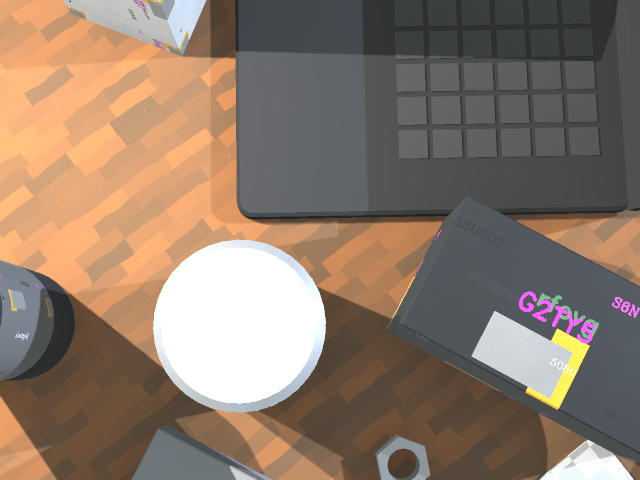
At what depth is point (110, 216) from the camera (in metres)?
0.489

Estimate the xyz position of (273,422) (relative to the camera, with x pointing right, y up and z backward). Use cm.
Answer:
(-2.5, -9.9, -47.5)

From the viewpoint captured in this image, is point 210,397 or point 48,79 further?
point 48,79

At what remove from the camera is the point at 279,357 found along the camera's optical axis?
37.0cm

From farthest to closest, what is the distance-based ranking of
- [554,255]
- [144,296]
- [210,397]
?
[144,296], [554,255], [210,397]

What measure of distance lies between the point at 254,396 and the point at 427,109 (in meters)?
0.202

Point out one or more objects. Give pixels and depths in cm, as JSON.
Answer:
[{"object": "can", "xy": [239, 326], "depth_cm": 37.2}]

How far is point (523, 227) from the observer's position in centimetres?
41.2

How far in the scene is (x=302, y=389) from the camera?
47.7 cm

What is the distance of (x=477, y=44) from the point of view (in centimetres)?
49.2

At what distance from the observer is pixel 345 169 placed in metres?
0.482

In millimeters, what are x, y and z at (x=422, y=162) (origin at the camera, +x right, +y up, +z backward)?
(57, 43, -483)

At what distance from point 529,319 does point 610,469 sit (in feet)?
0.405

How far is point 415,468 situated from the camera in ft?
1.548

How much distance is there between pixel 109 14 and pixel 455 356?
25.9cm

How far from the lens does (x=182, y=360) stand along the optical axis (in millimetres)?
370

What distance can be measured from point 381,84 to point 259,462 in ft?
0.715

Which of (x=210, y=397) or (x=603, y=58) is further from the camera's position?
(x=603, y=58)
